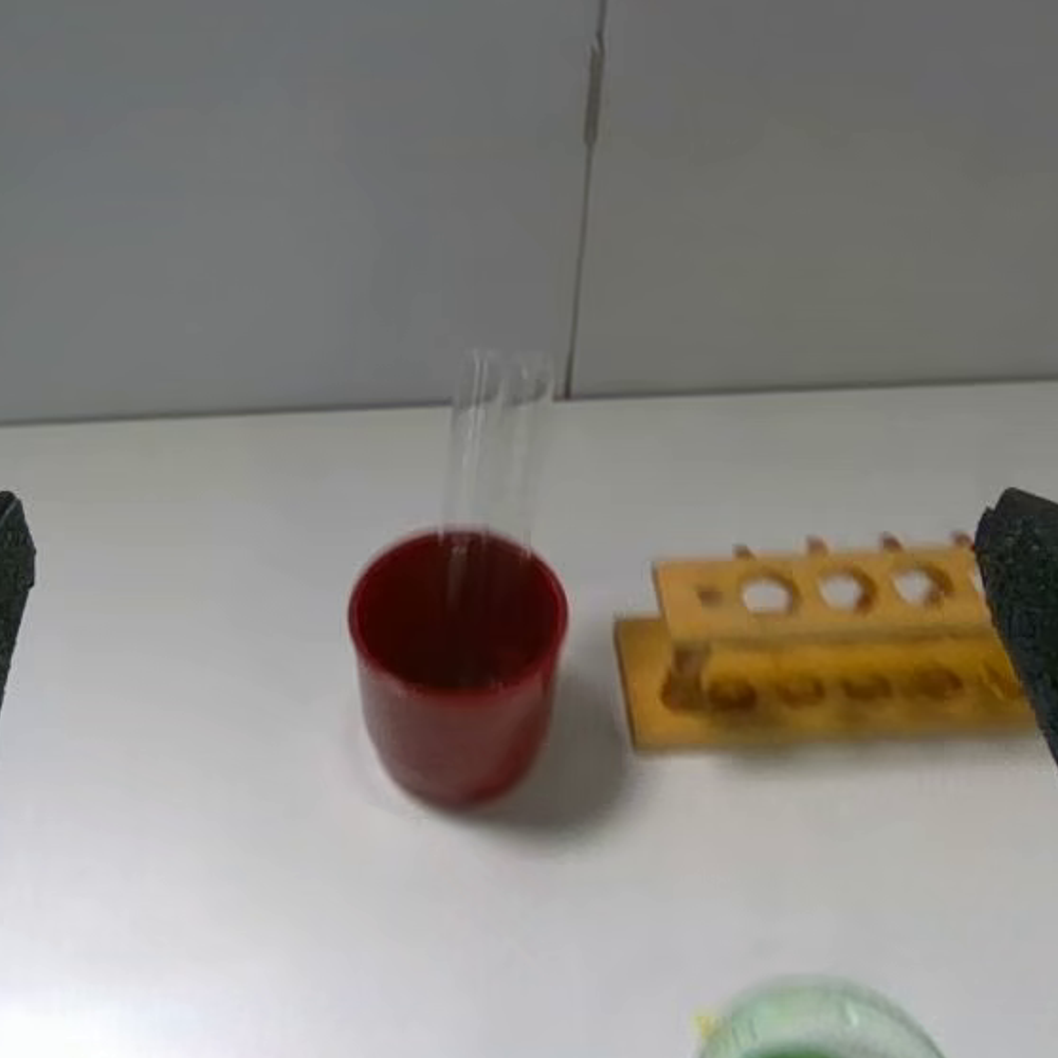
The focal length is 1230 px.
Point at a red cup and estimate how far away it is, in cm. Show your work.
Position in the image: (457, 626)
Opposite edges: (456, 531), (456, 806)
Apparent size = 806 - 531 = 275 px
Real size ≈ 11.0 cm
Depth = focal length * real size / apparent size = 1230 * 11.0 / 275 = 49.2 cm
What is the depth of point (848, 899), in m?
0.482
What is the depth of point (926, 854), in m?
0.492
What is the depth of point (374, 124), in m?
0.537
